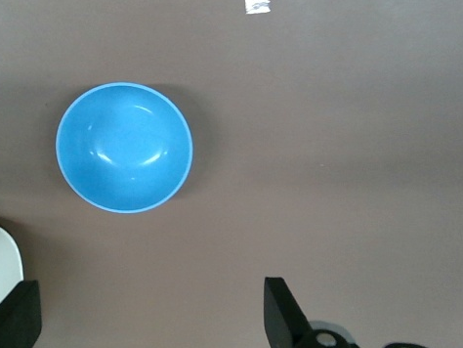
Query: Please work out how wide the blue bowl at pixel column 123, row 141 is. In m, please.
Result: 0.136 metres.
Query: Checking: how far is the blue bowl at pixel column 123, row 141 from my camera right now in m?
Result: 0.420 metres.
